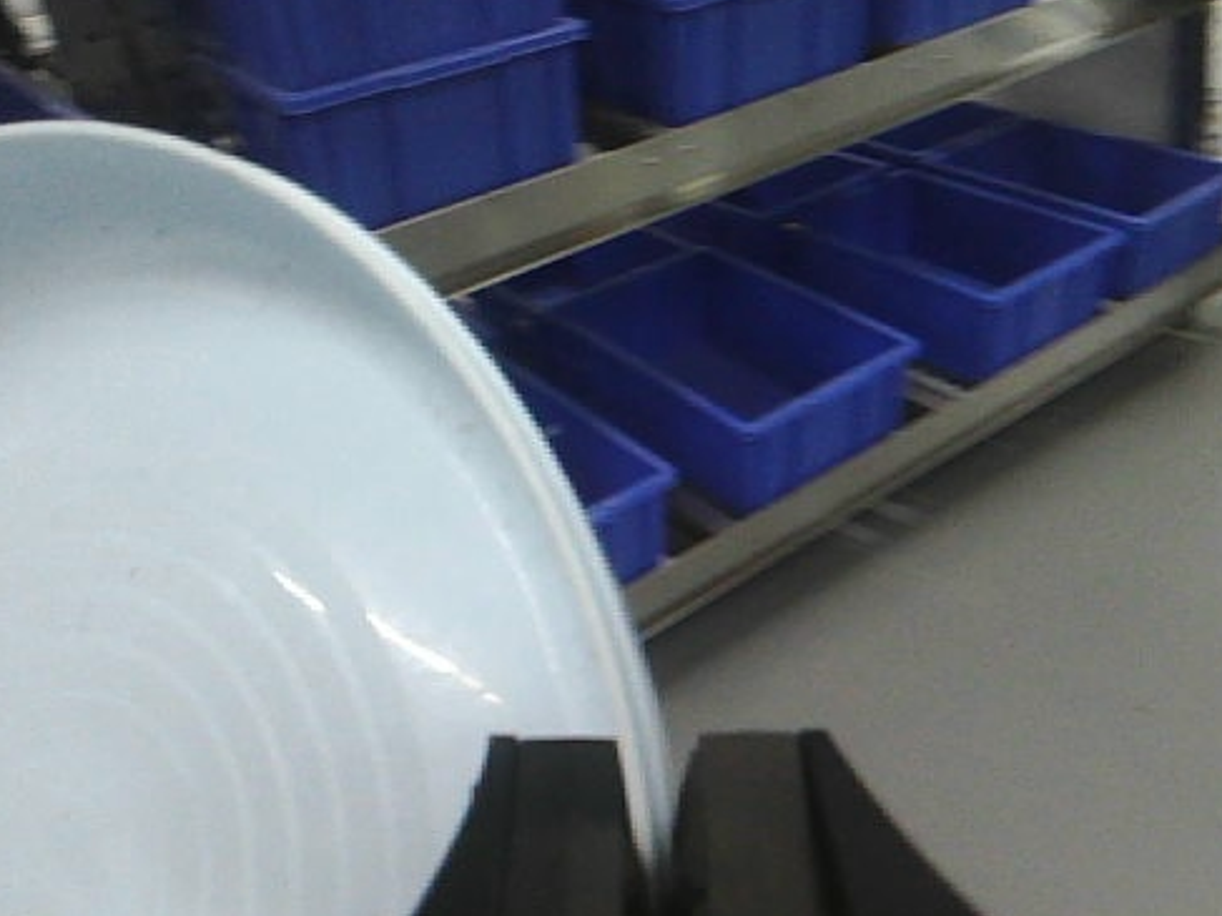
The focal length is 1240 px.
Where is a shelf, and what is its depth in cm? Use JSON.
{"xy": [804, 136], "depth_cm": 167.8}
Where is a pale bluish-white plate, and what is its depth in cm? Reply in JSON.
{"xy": [154, 681], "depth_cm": 18.8}
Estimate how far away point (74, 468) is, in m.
0.193
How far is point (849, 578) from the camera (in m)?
1.964
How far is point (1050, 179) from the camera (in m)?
2.820
